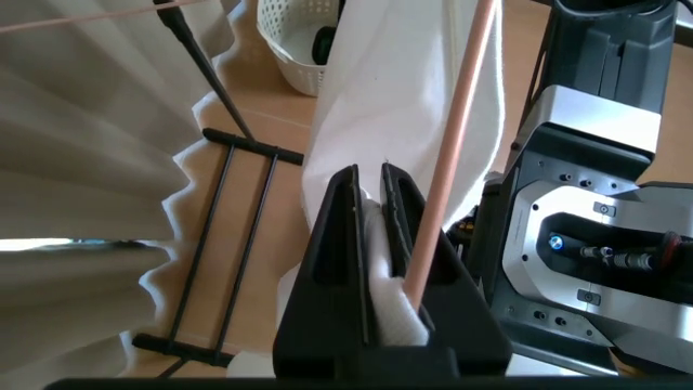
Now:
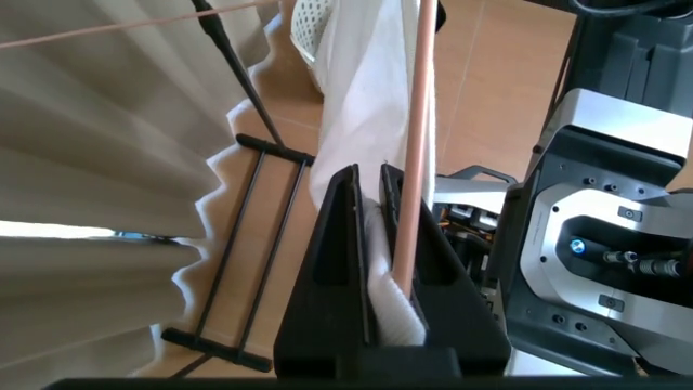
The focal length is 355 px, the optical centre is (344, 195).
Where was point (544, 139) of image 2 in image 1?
[521, 135]
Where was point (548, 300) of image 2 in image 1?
[530, 297]
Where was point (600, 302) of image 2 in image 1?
[578, 297]
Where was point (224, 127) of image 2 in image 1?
[190, 122]
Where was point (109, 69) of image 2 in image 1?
[57, 64]
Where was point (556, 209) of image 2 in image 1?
[535, 207]
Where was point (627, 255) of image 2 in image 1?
[603, 250]
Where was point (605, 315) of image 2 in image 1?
[583, 309]
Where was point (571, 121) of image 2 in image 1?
[548, 119]
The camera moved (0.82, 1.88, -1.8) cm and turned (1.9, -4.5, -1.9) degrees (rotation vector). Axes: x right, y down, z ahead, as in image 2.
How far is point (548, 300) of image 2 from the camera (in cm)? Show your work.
Same point in image 1: (530, 297)
Lens distortion: small
Without the rotation = (530, 297) rotated by (-1.9, 4.5, 1.9) degrees = (565, 322)
Disparity in y = 322 - 300 = 22 px
Pixels from centre = 322 - 195 = 127 px
Depth = (focal length * move down - pixels from centre * move ahead) / disparity = (355 * 1.88 - 127 * (-1.8)) / 22 = (667.4 - (-228.6)) / 22 = 896 / 22 = 40.7 cm
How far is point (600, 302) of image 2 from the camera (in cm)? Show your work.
Same point in image 1: (578, 297)
Lens distortion: small
Without the rotation = (578, 297) rotated by (-1.9, 4.5, 1.9) degrees = (619, 325)
Disparity in y = 325 - 302 = 23 px
Pixels from centre = 325 - 195 = 130 px
Depth = (focal length * move down - pixels from centre * move ahead) / disparity = (355 * 1.88 - 130 * (-1.8)) / 23 = (667.4 - (-234)) / 23 = 901.4 / 23 = 39.2 cm
